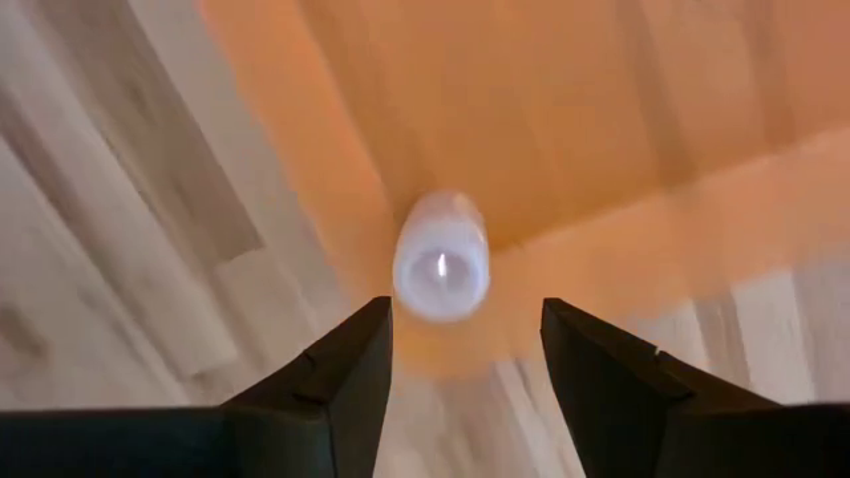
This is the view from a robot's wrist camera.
How far in the gripper's pointing direction does the white pill bottle at (441,271) lie beyond the fingertips? Roughly is fine.
3 centimetres
Within 2 centimetres, is the end effector aimed at the white pill bottle at (441,271)?
yes
